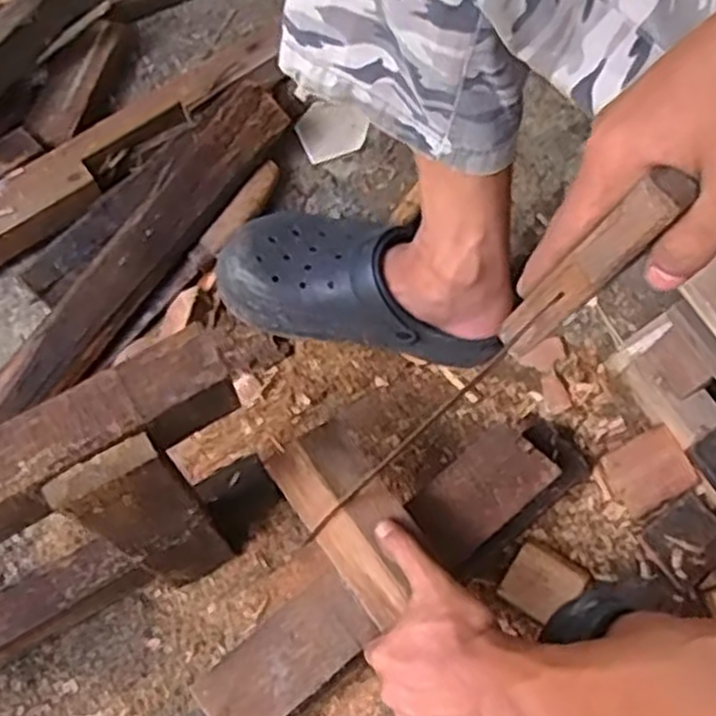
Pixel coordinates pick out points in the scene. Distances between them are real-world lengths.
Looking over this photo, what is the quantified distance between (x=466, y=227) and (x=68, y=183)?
420 mm

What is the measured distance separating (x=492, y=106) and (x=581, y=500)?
14.18 inches

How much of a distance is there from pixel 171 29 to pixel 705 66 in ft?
2.602

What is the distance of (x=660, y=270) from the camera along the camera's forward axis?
33.9 centimetres

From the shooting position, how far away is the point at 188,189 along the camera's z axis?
77.7 cm

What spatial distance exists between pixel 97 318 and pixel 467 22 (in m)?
0.445

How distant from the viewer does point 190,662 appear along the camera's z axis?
69.1cm

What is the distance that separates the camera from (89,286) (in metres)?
0.742

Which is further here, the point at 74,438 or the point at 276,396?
the point at 276,396

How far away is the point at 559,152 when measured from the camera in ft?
2.801

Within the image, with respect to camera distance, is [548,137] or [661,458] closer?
[661,458]

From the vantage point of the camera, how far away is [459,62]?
509 mm

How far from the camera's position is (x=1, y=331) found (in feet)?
2.602

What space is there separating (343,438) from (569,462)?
0.215 metres

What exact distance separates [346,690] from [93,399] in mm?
368

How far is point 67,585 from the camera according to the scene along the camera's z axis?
0.644 meters

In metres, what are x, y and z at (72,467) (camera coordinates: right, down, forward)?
(-0.150, 0.058, 0.419)

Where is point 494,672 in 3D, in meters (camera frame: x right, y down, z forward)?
(0.078, 0.180, 0.458)

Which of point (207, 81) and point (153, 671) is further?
point (207, 81)

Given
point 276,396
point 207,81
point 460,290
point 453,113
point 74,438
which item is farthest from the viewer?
point 207,81

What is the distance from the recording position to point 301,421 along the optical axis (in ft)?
2.469

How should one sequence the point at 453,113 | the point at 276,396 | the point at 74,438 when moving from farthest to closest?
the point at 276,396, the point at 453,113, the point at 74,438

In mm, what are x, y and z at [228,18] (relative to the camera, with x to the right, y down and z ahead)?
(-154, -404, 947)
